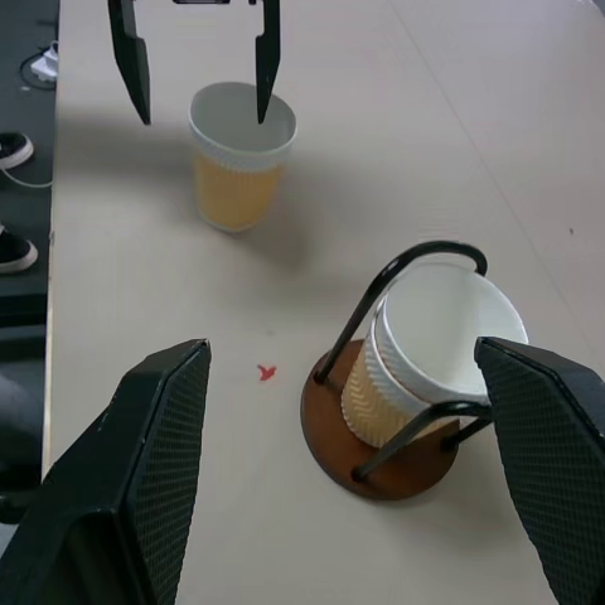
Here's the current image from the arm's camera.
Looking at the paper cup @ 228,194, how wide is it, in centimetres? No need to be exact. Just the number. 6
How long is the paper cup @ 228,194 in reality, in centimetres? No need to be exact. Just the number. 10
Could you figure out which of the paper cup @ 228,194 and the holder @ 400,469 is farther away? paper cup
